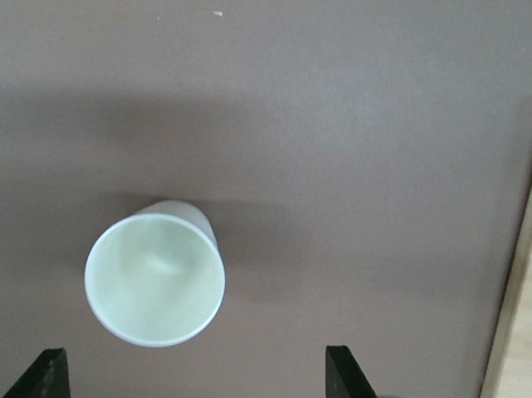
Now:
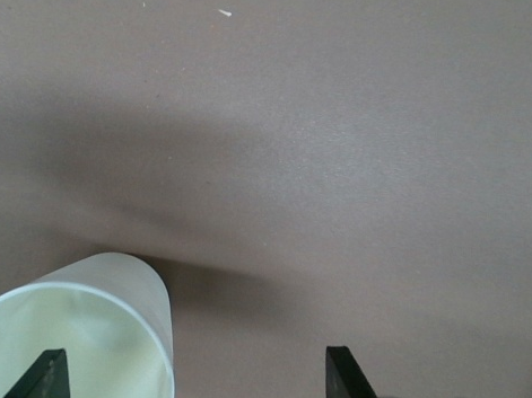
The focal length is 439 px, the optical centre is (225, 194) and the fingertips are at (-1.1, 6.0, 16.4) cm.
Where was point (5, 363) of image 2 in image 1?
[116, 292]
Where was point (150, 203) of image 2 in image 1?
[186, 161]
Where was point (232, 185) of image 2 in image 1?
[243, 139]
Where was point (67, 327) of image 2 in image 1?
[144, 259]
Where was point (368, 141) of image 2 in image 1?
[339, 90]
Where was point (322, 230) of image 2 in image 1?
[315, 162]
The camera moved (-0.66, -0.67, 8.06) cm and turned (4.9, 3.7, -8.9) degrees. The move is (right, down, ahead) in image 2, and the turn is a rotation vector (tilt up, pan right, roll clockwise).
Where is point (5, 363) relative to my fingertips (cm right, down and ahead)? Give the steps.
In image 1: (116, 292)
Lens distortion: small
Without the rotation = (116, 292) rotated by (-4.9, -3.7, 8.9) degrees = (65, 313)
Disparity in x = 65 - 5 = 60 px
Pixels from centre = 65 - 225 = -160 px
Depth = (focal length * move right - pixels from centre * move ahead) / disparity = (439 * (-0.66) - (-160) * 8.06) / 60 = (-289.74 - (-1289.6)) / 60 = 999.86 / 60 = 16.7 cm
Right of the camera = (x - centre x) * depth / focal length = (5 - 225) * 16.7 / 439 = -8.4 cm
Down from the camera = (y - centre y) * depth / focal length = (363 - 194) * 16.7 / 439 = 6.4 cm
Offset = (right, down, depth) - fingertips = (-8.4, 6.4, 16.7) - (-1.1, 6.0, 16.4) = (-7.3, 0.4, 0.3) cm
Between the fingers? no
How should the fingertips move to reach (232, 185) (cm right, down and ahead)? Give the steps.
In image 1: (243, 139)
Lens distortion: small
Without the rotation = (243, 139) rotated by (-4.9, -3.7, 8.9) degrees = (220, 178)
Disparity in x = 220 - 232 = -12 px
Pixels from centre = 220 - 225 = -5 px
Depth = (focal length * move right - pixels from centre * move ahead) / disparity = (439 * (-0.66) - (-5) * 8.06) / (-12) = (-289.74 - (-40.3)) / (-12) = -249.44 / (-12) = 20.8 cm
Right of the camera = (x - centre x) * depth / focal length = (232 - 225) * 20.8 / 439 = 0.3 cm
Down from the camera = (y - centre y) * depth / focal length = (185 - 194) * 20.8 / 439 = -0.4 cm
Offset = (right, down, depth) - fingertips = (0.3, -0.4, 20.8) - (-1.1, 6.0, 16.4) = (1.4, -6.4, 4.4) cm
Between the fingers? no
